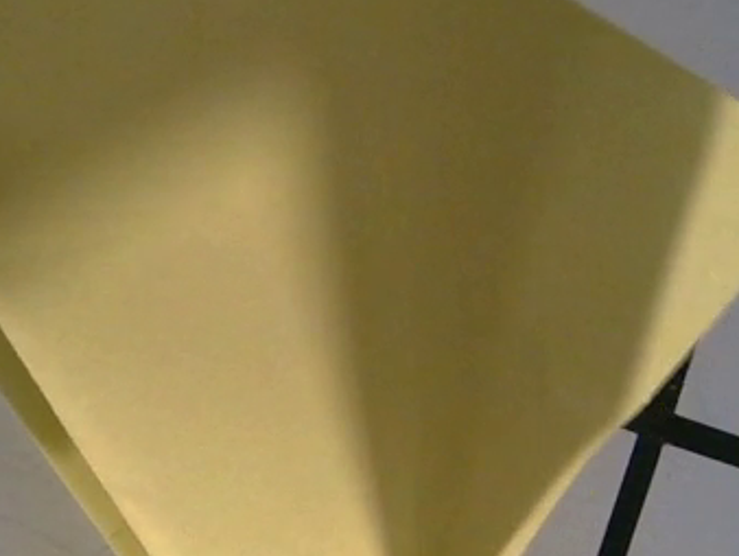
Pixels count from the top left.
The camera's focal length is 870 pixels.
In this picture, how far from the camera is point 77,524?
Point 77,524 sits about 9.9 cm away.
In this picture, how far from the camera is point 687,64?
Point 687,64 sits about 12.0 cm away.
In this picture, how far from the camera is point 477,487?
Point 477,487 sits about 10.8 cm away.
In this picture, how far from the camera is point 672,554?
Point 672,554 sits about 11.8 cm away.
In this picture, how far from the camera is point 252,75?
Point 252,75 sits about 10.3 cm away.
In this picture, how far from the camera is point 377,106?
Point 377,106 sits about 10.7 cm away.
